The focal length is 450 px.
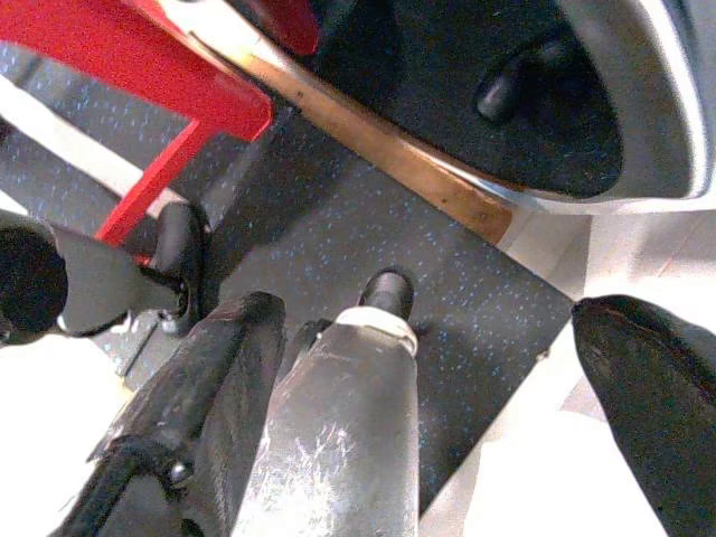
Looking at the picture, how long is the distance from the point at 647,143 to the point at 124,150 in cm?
66.6

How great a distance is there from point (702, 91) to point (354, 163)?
48.7 centimetres

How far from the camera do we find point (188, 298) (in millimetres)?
612

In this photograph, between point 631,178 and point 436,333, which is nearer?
point 631,178

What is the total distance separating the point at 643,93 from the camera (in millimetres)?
173

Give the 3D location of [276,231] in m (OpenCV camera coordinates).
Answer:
(-0.116, -0.047, 0.638)

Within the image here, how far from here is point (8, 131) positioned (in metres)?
0.686

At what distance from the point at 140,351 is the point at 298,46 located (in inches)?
18.78

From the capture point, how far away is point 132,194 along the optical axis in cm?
51.9

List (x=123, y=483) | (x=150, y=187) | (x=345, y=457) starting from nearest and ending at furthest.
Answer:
1. (x=123, y=483)
2. (x=345, y=457)
3. (x=150, y=187)

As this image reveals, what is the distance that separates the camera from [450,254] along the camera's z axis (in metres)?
0.616

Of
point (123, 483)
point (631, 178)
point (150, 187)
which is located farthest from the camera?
point (150, 187)

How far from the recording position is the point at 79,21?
32.3cm

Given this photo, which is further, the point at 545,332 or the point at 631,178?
the point at 545,332

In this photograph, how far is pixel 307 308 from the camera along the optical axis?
642 mm

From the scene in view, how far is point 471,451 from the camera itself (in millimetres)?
631

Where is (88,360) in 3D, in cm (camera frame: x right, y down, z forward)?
(-42.4, 15.1, 70.6)

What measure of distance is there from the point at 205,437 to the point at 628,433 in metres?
0.074

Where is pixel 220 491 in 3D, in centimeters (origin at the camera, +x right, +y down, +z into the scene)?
(-2.0, 3.2, 6.4)

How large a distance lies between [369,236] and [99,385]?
0.492 meters

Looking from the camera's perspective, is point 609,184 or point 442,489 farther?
point 442,489

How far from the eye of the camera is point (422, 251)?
61.9cm

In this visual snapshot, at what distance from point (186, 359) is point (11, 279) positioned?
0.312 m
